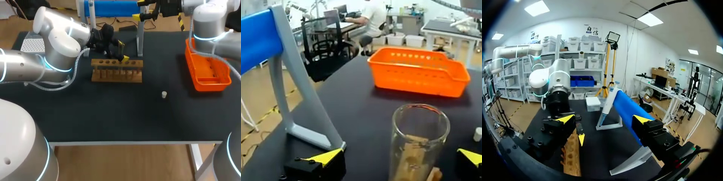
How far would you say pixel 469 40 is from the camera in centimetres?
127.9

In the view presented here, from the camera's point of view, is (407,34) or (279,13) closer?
(279,13)

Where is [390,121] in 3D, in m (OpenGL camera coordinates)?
(0.066, -0.071, -0.342)

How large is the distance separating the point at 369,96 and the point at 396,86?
8.6 centimetres

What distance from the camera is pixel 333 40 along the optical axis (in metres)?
1.681

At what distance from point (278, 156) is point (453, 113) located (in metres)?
0.432

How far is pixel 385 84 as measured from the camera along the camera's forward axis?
45.5 centimetres

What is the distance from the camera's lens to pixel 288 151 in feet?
0.964

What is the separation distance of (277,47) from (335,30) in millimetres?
1669

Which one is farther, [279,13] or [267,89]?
[267,89]

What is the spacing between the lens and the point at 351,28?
2138 millimetres

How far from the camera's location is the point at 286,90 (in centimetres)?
221.5

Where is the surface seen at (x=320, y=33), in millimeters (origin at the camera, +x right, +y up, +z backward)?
(-491, 638, -1630)

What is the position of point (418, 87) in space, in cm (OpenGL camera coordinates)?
(16.1, 0.9, -41.0)

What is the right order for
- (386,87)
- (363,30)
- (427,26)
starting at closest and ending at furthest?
(386,87) → (427,26) → (363,30)

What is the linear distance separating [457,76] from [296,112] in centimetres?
51.4

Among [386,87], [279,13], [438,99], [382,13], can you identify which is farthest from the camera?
[382,13]

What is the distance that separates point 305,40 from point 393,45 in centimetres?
253.7

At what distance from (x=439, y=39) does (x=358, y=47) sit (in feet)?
10.137

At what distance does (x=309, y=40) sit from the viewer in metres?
1.506

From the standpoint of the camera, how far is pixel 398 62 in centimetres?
53.1

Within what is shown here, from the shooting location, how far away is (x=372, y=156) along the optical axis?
0.876 feet

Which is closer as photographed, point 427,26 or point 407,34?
point 427,26
